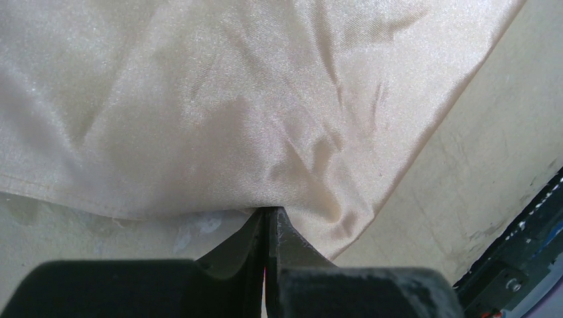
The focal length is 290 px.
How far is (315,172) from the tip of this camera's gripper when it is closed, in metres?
0.030

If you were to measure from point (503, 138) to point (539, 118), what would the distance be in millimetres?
33

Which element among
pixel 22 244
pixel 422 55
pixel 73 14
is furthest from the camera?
pixel 422 55

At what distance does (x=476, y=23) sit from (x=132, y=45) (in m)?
0.161

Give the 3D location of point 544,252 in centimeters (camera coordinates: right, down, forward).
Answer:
(26.9, 9.5, 29.4)

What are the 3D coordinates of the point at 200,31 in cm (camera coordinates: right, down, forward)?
(-3.2, -4.9, 10.6)

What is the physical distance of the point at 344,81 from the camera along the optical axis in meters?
0.136

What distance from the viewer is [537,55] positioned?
17.3cm

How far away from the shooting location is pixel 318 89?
0.133 meters

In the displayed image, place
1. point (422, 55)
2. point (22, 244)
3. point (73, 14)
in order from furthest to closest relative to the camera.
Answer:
point (422, 55) → point (22, 244) → point (73, 14)

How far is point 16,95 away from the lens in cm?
9.4

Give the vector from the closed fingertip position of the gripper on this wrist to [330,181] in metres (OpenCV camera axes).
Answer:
(0.032, -0.014, 0.010)

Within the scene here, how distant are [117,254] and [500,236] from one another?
0.308m

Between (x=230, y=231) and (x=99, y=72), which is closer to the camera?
(x=99, y=72)

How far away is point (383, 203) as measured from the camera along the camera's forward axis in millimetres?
183

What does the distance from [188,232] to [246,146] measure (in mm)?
53

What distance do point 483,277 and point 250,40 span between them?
1.014 ft

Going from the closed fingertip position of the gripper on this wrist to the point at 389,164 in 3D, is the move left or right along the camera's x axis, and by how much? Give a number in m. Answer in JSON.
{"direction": "right", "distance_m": 0.069}

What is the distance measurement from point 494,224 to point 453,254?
0.150 ft

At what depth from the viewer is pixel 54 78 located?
0.316 ft

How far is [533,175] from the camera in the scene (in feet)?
0.770

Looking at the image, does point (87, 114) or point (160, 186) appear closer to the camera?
point (87, 114)

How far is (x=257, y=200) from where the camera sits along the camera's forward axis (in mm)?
146

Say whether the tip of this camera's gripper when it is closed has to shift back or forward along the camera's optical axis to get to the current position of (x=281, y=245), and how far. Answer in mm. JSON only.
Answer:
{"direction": "back", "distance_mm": 57}

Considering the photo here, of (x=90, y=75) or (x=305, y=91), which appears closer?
(x=90, y=75)

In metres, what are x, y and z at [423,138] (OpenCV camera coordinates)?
(0.082, -0.014, 0.170)

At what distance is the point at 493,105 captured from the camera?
0.179 meters
